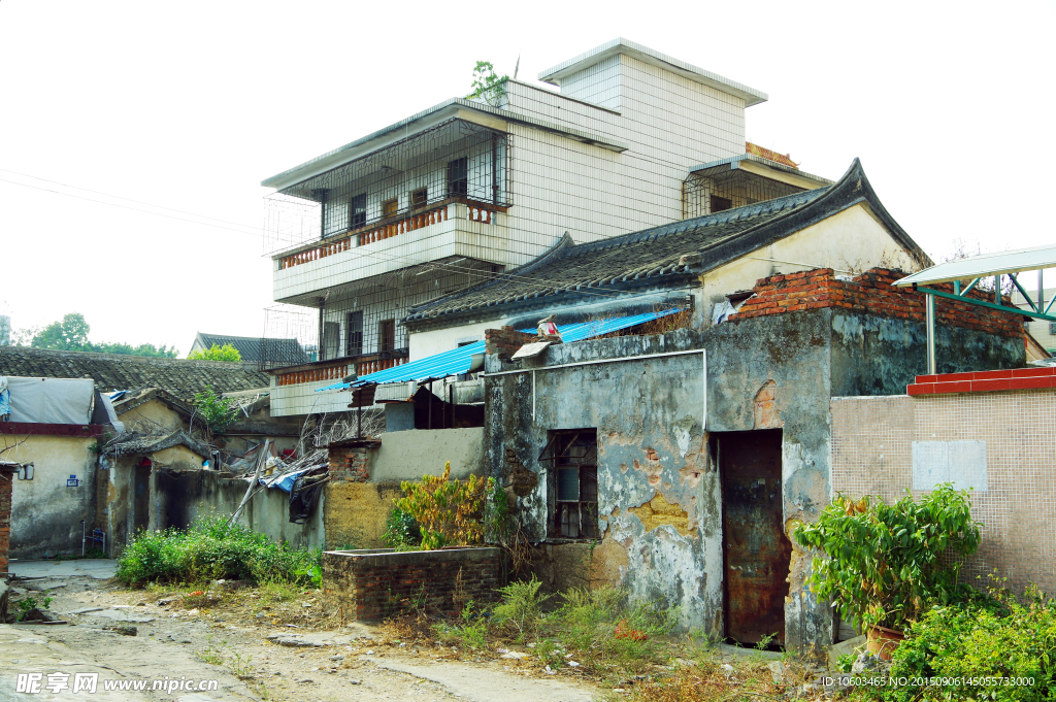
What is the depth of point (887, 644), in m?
6.777
